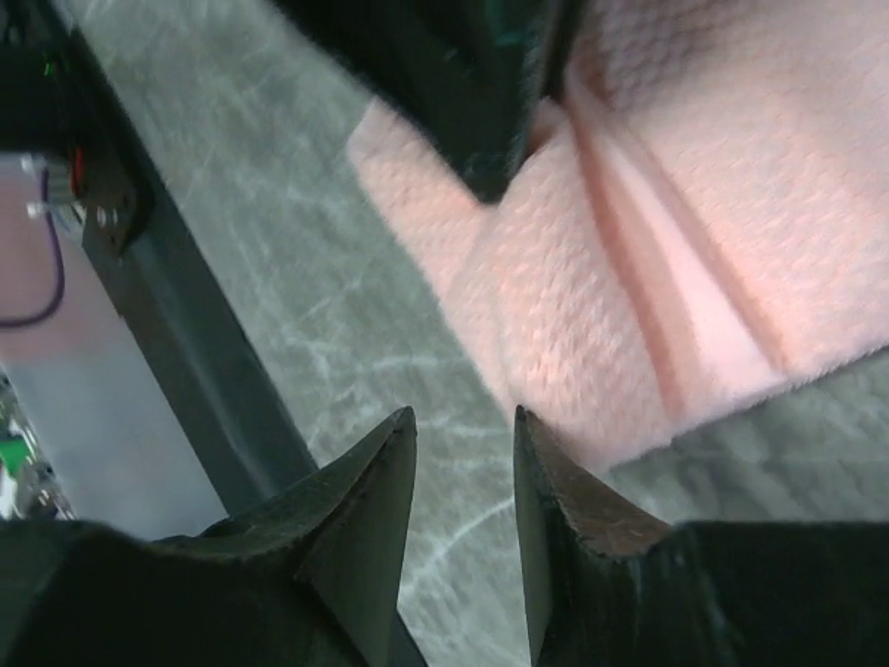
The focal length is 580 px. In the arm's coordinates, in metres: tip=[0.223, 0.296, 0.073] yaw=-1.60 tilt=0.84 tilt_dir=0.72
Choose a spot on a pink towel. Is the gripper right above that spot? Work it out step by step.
Pink towel: at (715, 229)
Where the gripper would land: (511, 398)
Gap right in the image ≈ 0.043 m
Gap up in the image ≈ 0.047 m
Image right, in the arm's axes = (cos(yaw), sin(yaw)) = (cos(-1.60), sin(-1.60)) = (-0.029, -1.000)
Image up, in the arm's axes = (-sin(yaw), cos(yaw)) = (1.000, -0.029)
Move = gap right × image right + gap up × image up = 0.043 × (-0.029, -1.000) + 0.047 × (1.000, -0.029) = (0.046, -0.044) m
Target = tip + move = (0.223, 0.296) + (0.046, -0.044) = (0.269, 0.252) m
Distance to move = √(0.046² + (-0.044)²) = 0.064 m
Lined up (within 0.02 m)? 0.064 ≥ 0.02, so no
